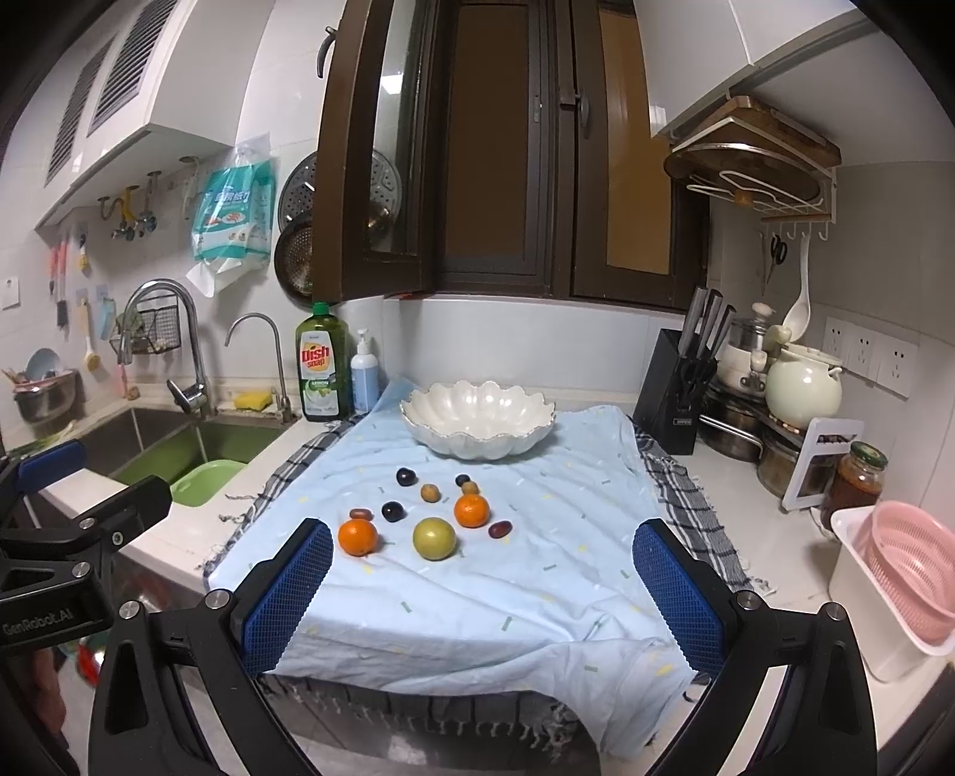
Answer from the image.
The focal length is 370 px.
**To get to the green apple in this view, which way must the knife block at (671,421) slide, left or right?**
left

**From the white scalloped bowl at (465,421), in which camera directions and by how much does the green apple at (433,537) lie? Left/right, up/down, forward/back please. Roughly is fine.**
left: 2 cm / down: 12 cm / back: 38 cm

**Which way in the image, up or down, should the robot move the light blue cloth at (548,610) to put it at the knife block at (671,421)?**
up

